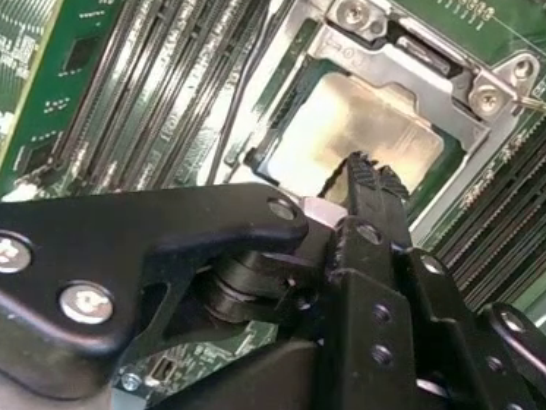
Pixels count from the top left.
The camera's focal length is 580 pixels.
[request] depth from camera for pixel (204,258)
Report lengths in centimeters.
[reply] 9.8cm
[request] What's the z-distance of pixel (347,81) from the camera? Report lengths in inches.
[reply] 6.5in
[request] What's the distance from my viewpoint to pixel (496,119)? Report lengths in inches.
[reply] 6.6in
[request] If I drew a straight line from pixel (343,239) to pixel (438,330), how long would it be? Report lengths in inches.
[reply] 1.1in
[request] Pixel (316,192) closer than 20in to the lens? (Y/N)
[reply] Y
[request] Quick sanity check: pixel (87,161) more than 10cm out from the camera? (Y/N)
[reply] Y
